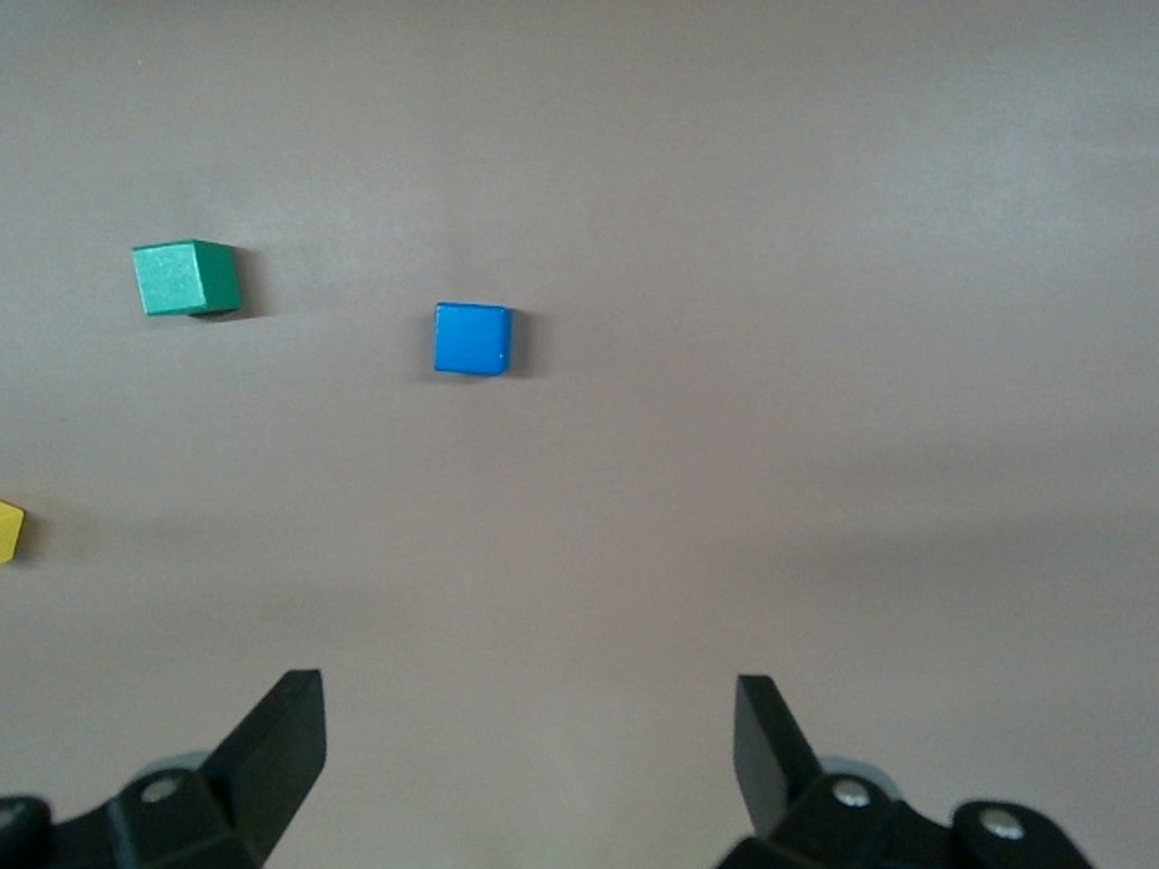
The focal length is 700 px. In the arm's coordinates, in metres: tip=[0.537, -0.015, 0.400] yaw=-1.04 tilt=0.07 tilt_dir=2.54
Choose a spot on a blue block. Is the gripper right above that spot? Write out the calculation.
Blue block: pixel (473, 334)
Going straight down, the gripper lands at: (595, 439)
Gap right in the picture: about -0.085 m
Gap up in the picture: about 0.085 m
Picture right, in the arm's axes = (cos(yaw), sin(yaw)) = (cos(-1.04), sin(-1.04)) = (0.506, -0.862)
Picture up, in the arm's axes = (-sin(yaw), cos(yaw)) = (0.862, 0.506)
Move = gap right * picture right + gap up * picture up = -0.085 * (0.506, -0.862) + 0.085 * (0.862, 0.506) = (0.030, 0.116) m
New position = tip + move = (0.537, -0.015) + (0.030, 0.116) = (0.567, 0.101) m
Distance to move = sqrt(0.030^2 + 0.116^2) = 0.120 m
Lined up (within 0.02 m)? 0.120 >= 0.02, so no
